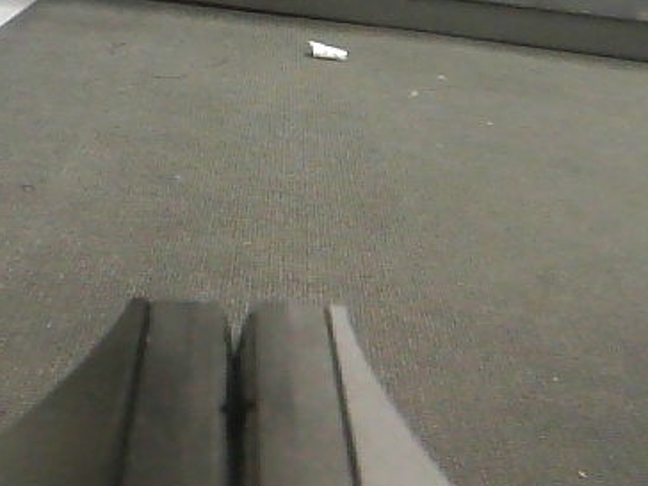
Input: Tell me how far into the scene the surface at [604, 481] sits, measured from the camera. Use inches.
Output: 13.3
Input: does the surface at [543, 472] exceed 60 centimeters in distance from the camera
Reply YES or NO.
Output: NO
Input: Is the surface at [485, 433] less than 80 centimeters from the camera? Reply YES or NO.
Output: YES
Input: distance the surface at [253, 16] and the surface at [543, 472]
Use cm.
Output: 68.3
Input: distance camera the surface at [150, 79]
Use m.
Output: 0.684
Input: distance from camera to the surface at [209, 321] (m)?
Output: 0.108
